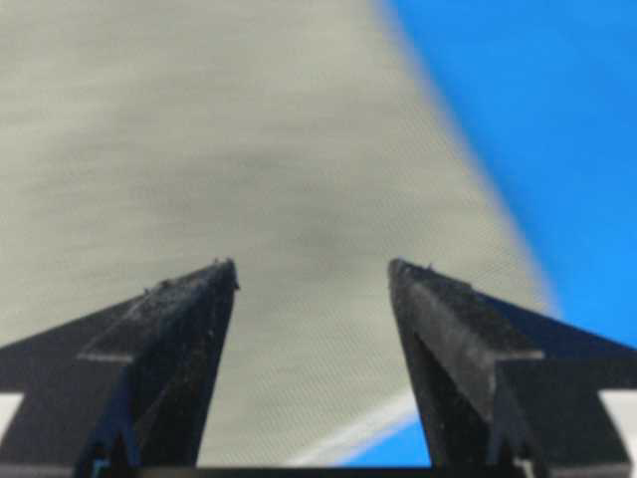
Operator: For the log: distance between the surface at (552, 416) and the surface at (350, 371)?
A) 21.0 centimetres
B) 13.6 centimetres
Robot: A) 21.0 centimetres
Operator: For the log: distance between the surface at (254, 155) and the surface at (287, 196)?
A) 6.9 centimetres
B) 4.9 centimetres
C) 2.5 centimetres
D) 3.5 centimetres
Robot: C) 2.5 centimetres
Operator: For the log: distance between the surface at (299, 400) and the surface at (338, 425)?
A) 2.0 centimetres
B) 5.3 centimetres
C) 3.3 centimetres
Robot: A) 2.0 centimetres
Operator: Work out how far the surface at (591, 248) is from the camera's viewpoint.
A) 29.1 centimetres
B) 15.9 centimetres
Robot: A) 29.1 centimetres
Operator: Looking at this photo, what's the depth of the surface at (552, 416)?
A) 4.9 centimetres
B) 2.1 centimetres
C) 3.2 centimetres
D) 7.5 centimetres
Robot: D) 7.5 centimetres
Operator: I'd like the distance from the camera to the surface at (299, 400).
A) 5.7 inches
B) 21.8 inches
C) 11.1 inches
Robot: C) 11.1 inches
